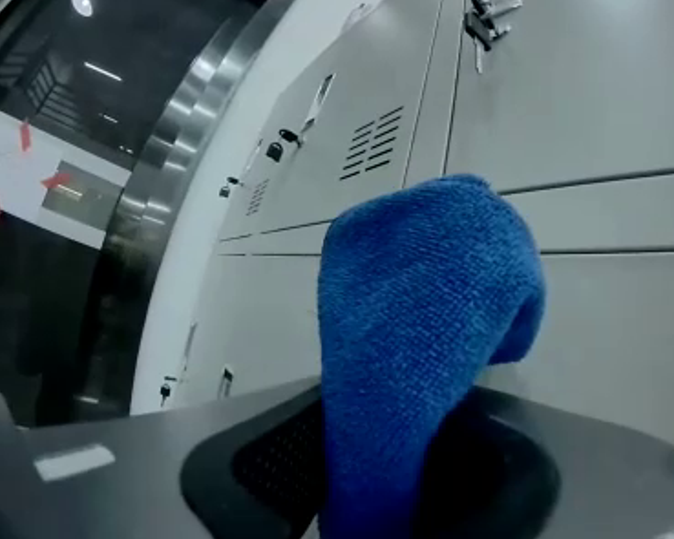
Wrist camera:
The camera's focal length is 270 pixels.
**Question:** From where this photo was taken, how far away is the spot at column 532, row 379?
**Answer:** 8.6 centimetres

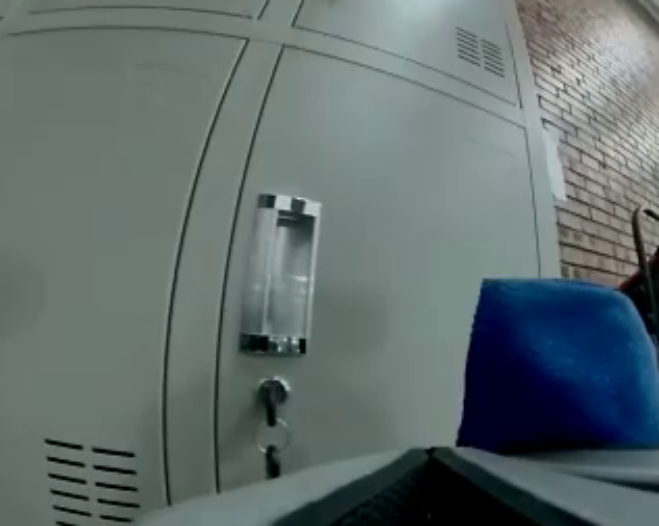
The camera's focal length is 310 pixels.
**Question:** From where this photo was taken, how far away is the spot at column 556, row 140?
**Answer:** 90.5 centimetres

